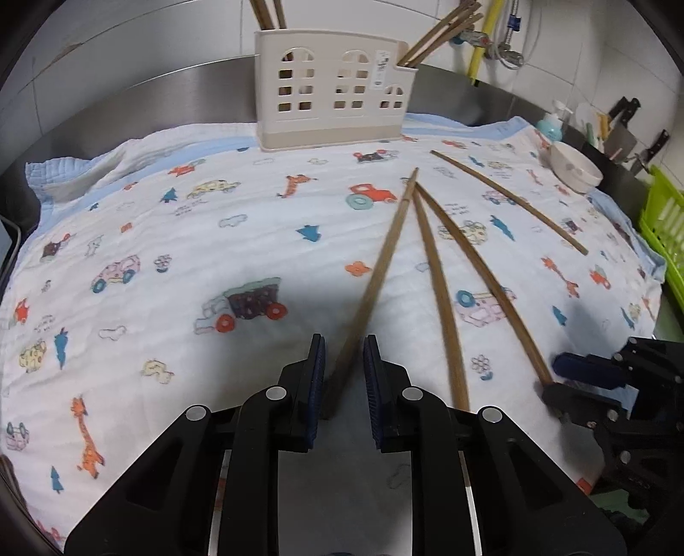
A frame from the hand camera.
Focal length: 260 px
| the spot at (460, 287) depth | 0.161 m |
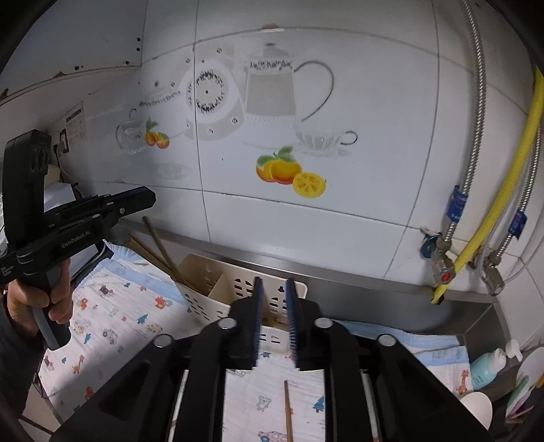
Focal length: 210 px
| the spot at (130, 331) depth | 0.322 m |
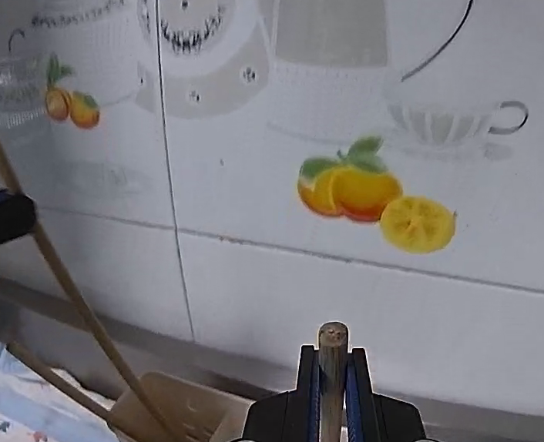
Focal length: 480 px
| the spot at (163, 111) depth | 0.315 m |
